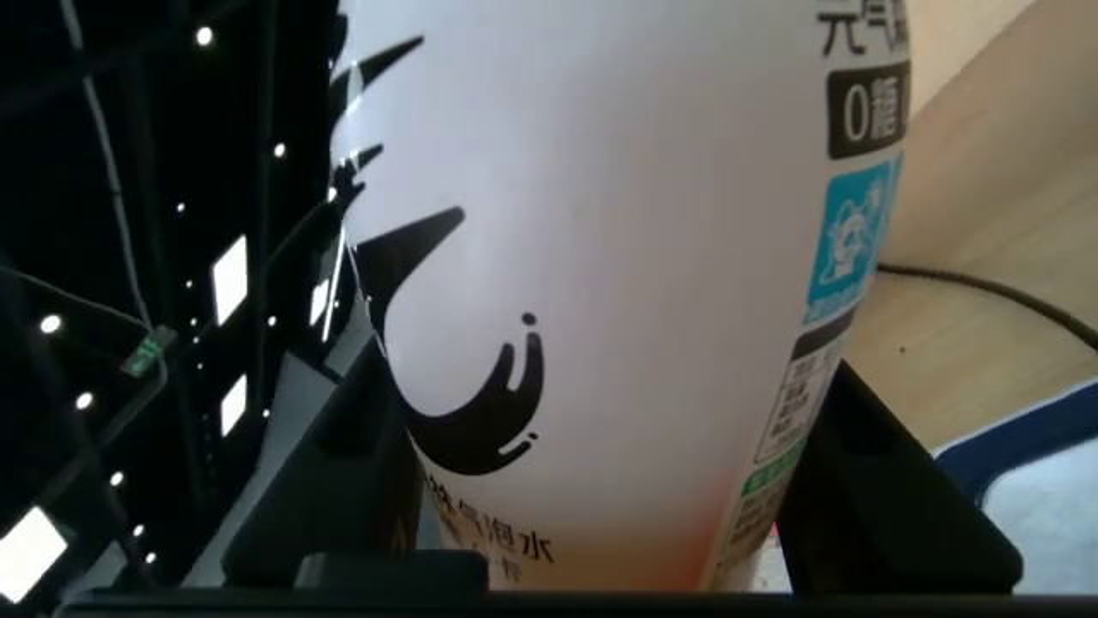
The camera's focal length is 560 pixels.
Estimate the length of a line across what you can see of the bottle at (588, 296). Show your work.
Actual span ≈ 5.9 cm
Edge pixels: (368, 296), (862, 296)
Span in pixels = 862 - 368 = 494 px
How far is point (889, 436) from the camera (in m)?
0.082
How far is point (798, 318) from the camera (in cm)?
6.1
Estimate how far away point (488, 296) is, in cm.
6.0
